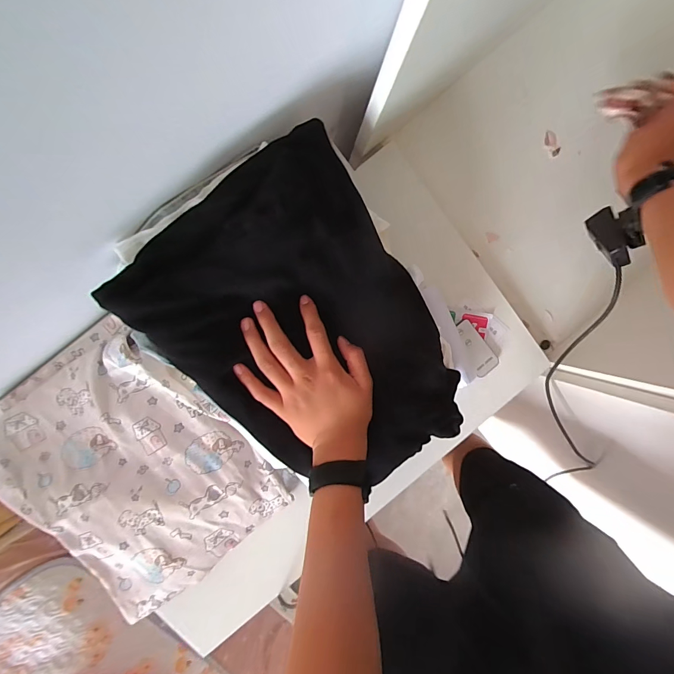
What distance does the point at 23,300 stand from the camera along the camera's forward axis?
0.450m

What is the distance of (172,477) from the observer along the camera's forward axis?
432 mm

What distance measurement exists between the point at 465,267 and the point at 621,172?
0.204 meters

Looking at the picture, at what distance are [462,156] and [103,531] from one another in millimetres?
686

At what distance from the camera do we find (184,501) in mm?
424

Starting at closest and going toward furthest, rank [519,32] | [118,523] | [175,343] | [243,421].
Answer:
1. [175,343]
2. [243,421]
3. [118,523]
4. [519,32]

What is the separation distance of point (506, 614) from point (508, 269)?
44.5 cm

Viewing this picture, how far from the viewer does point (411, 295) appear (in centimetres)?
38.9

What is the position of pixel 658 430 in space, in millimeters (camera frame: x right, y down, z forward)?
(385, 112, 414)

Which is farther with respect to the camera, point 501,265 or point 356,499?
point 501,265

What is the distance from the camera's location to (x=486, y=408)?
516 mm

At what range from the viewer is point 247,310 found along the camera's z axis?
356 mm

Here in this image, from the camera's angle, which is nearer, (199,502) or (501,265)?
(199,502)

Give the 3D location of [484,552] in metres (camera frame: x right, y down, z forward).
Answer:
(0.204, 0.298, 0.479)

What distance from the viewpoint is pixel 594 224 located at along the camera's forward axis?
416 mm

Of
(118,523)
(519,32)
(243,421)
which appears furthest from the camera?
(519,32)

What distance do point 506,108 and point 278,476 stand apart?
607mm

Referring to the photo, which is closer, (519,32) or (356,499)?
(356,499)

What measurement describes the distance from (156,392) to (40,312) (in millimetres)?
229

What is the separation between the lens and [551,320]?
1.736 ft

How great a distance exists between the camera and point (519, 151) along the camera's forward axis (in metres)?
0.507

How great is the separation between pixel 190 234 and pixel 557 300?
51.6 cm

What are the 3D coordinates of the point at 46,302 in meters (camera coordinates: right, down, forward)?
(-0.433, -0.051, 0.517)
